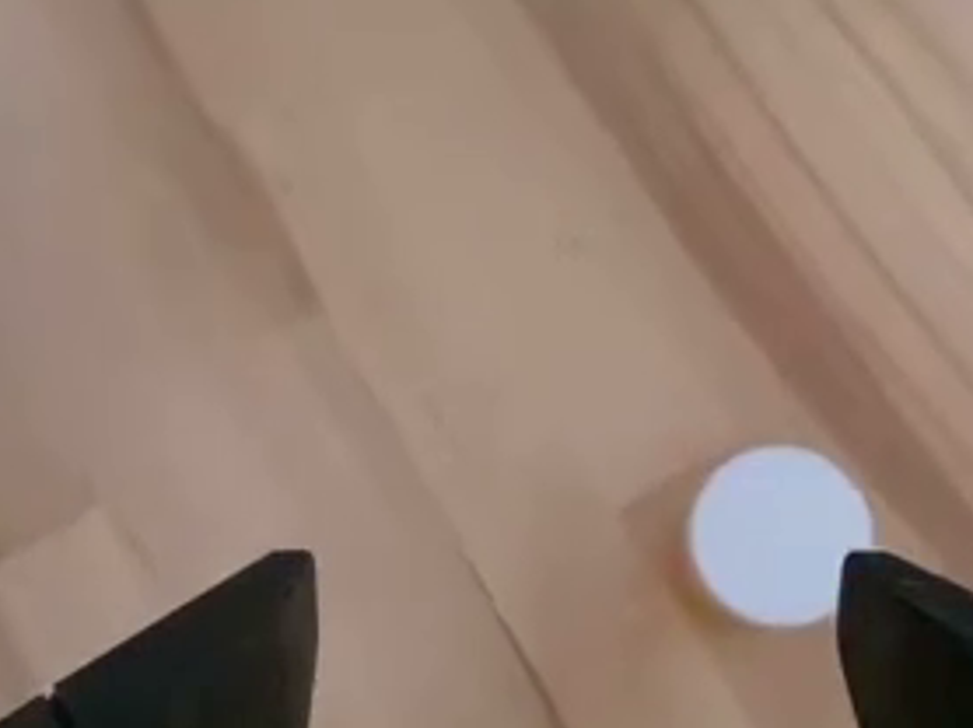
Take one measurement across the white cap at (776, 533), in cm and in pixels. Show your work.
Real span ≈ 4.5 cm
Edge pixels: (731, 613), (821, 458)
Span in pixels = sqrt((821 - 731)^2 + (613 - 458)^2) = 179 px
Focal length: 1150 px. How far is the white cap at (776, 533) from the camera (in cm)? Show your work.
Distance = focal length * real span / span in pixels = 1150 * 4.5 / 179 = 28.9 cm
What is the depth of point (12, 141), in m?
0.394
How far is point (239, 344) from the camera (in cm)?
37.2
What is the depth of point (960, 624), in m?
0.087
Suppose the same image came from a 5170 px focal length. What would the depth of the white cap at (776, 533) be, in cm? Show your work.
Distance = focal length * real span / span in pixels = 5170 * 4.5 / 179 = 130.0 cm
